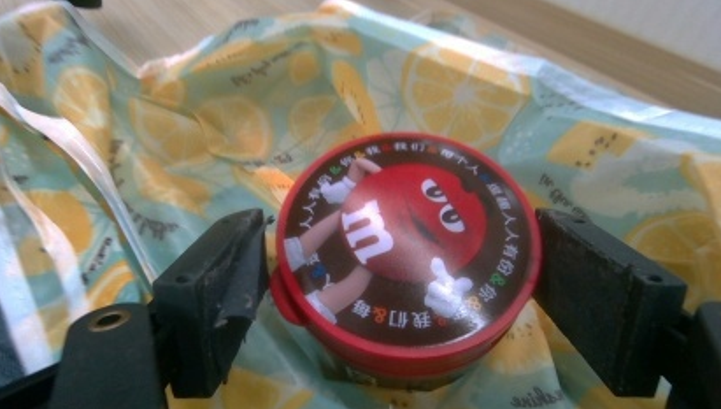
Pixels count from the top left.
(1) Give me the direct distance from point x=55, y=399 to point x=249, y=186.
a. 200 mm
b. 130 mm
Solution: b
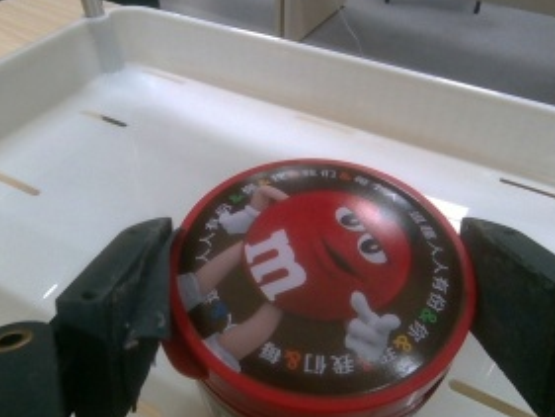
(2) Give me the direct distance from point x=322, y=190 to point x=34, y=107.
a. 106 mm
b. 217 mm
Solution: b
